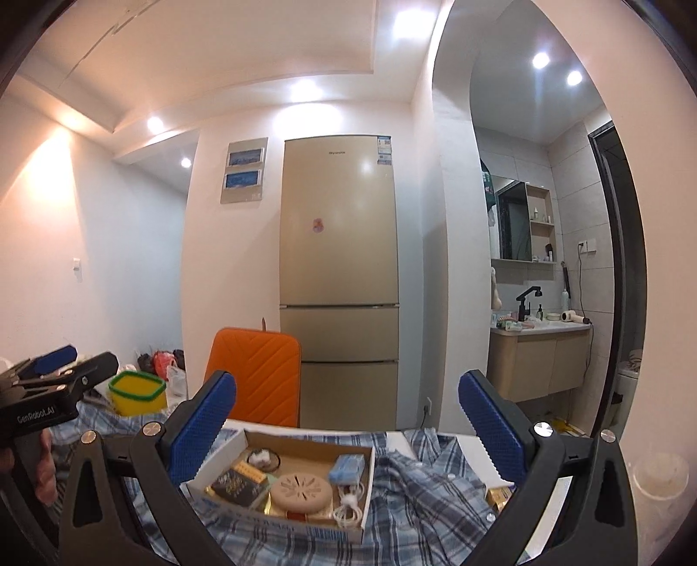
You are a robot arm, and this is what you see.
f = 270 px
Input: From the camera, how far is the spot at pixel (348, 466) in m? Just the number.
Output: 0.33
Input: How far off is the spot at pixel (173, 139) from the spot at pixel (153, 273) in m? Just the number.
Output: 1.68
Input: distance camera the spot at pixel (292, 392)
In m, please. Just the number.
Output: 0.67
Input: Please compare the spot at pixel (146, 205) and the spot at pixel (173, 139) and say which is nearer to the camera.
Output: spot at pixel (173, 139)
